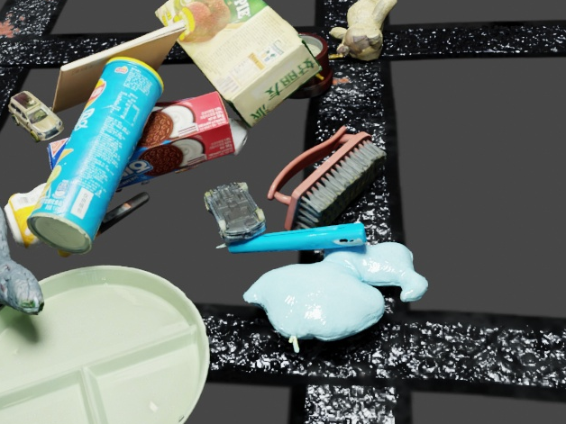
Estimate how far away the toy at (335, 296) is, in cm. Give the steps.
Edges: (246, 302), (410, 251)
Physical size across the view: about 16.0 cm
Size in pixels = sqrt((410 - 246)^2 + (302 - 251)^2) = 172 px
Focal length: about 830 px
Depth = focal length * physical size / size in pixels = 830 * 16.0 / 172 = 77.2 cm
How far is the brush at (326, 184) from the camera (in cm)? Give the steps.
Edges: (285, 229), (379, 146)
Physical size across the view: about 13.4 cm
Size in pixels = sqrt((379 - 285)^2 + (229 - 146)^2) = 125 px
Depth = focal length * physical size / size in pixels = 830 * 13.4 / 125 = 89.0 cm
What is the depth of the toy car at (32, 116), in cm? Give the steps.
Edges: (11, 96), (55, 136)
Physical size across the view: about 7.6 cm
Size in pixels = sqrt((55 - 11)^2 + (136 - 96)^2) = 59 px
Depth = focal length * physical size / size in pixels = 830 * 7.6 / 59 = 106.9 cm
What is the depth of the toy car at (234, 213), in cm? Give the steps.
Edges: (222, 184), (249, 239)
Physical size across the view: about 6.5 cm
Size in pixels = sqrt((249 - 222)^2 + (239 - 184)^2) = 61 px
Depth = focal length * physical size / size in pixels = 830 * 6.5 / 61 = 88.4 cm
